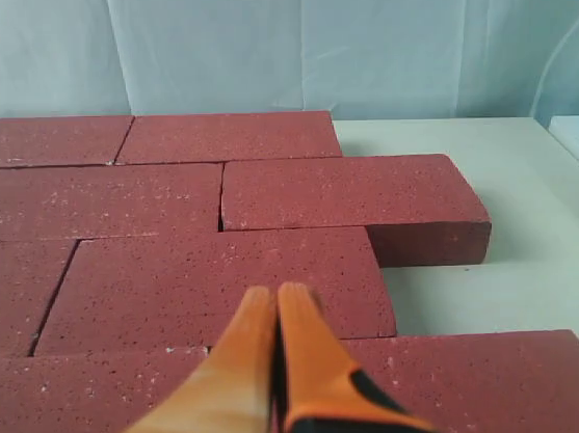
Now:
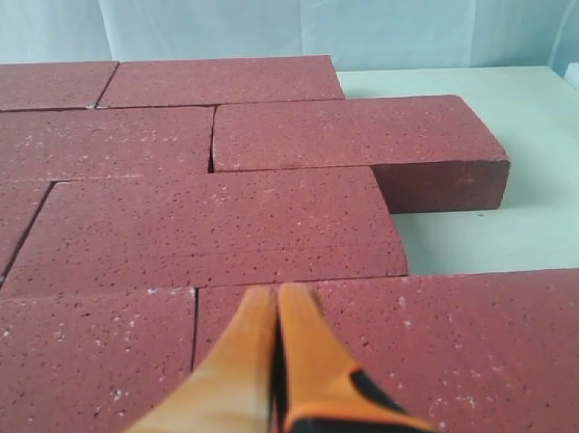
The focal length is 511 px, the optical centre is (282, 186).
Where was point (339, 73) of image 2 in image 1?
[337, 127]
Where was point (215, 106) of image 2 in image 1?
[223, 163]
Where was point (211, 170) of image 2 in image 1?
[220, 229]
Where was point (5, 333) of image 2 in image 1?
[43, 389]
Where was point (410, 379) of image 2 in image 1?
out of view
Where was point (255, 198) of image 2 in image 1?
[260, 258]
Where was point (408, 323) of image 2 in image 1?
[395, 382]
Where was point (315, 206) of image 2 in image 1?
[314, 266]
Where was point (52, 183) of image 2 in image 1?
[77, 241]
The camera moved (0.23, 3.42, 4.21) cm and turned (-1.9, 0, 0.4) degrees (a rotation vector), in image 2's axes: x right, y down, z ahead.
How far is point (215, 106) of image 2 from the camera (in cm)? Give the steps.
Match in image 1: (223, 163)
Lens distortion: small
Without the rotation = (223, 163) rotated by (1.9, 0, -0.4) degrees = (223, 146)
Shift in y = 146 - 106 = 40 px
Pixels from centre = 146 - 186 = -40 px
Depth = (focal length * move down - pixels from centre * move ahead) / shift = (511 * 3.42 - (-40) * 4.21) / 40 = (1747.62 - (-168.4)) / 40 = 1916.02 / 40 = 47.9 cm
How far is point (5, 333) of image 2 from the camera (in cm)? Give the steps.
Match in image 1: (43, 389)
Lens distortion: small
Without the rotation = (43, 389) rotated by (1.9, 0, -0.4) degrees = (47, 371)
Shift in x = 47 - 5 = 42 px
Pixels from centre = 47 - 282 = -235 px
Depth = (focal length * move right - pixels from centre * move ahead) / shift = (511 * 0.23 - (-235) * 4.21) / 42 = (117.53 - (-989.35)) / 42 = 1106.88 / 42 = 26.4 cm
